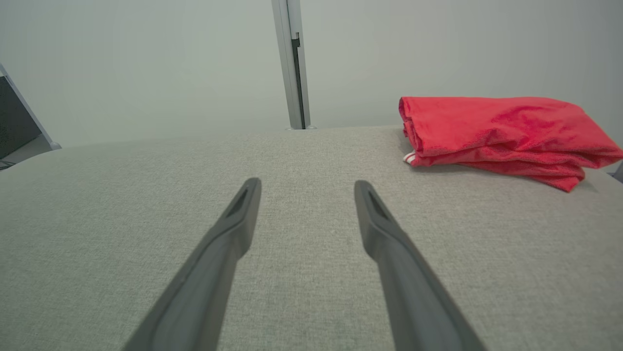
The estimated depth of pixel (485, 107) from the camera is 289 millimetres.
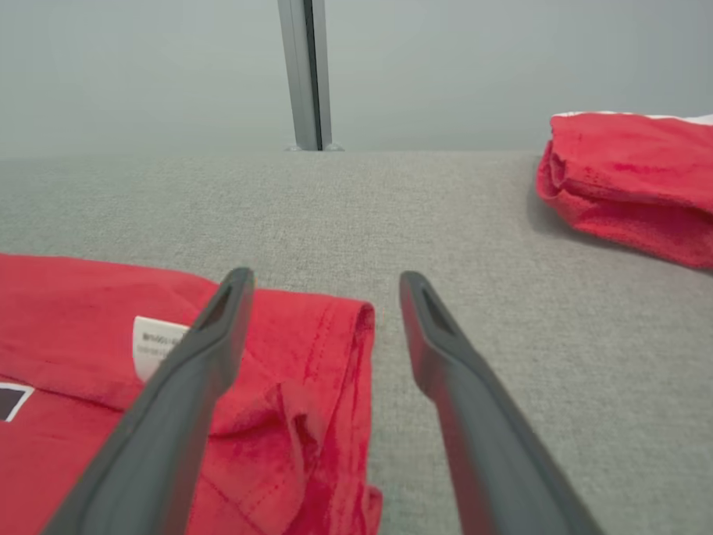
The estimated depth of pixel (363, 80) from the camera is 596 millimetres.
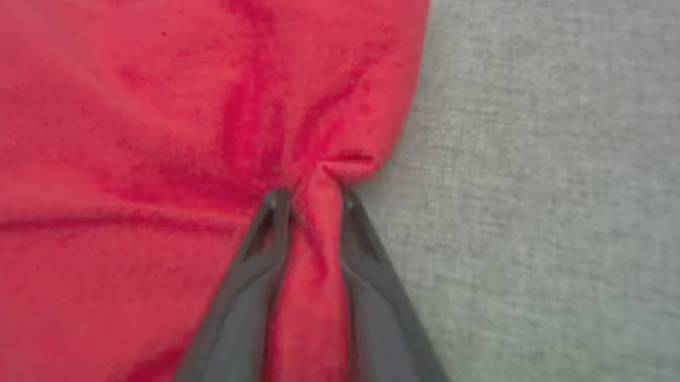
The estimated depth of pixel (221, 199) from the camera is 95 millimetres.
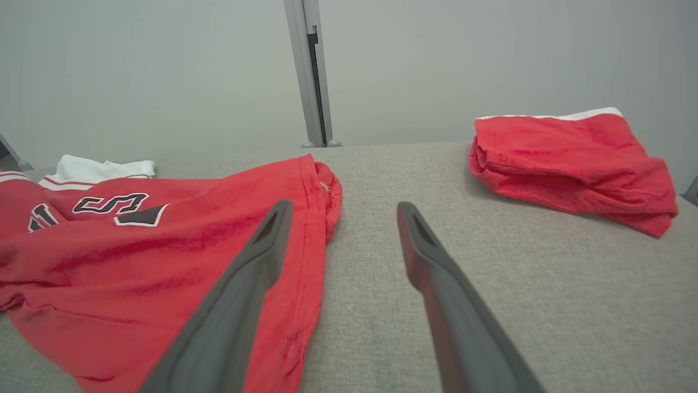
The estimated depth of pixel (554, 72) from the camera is 567 millimetres.
